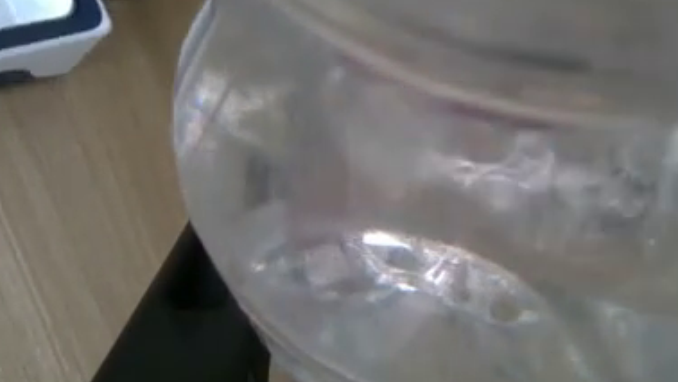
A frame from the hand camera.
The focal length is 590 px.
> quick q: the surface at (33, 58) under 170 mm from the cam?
nope
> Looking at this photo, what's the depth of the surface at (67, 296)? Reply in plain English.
362 mm or so.
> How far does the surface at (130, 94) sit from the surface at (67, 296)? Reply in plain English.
Around 147 mm, point to point.
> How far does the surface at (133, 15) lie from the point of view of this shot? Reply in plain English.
The depth is 441 mm.
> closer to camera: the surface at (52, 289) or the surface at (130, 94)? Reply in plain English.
It's the surface at (52, 289).
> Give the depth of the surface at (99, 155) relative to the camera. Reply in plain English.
It's roughly 397 mm from the lens.
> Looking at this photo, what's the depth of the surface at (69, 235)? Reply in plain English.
Around 371 mm.
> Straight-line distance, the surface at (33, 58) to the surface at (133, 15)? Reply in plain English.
I'd say 126 mm.
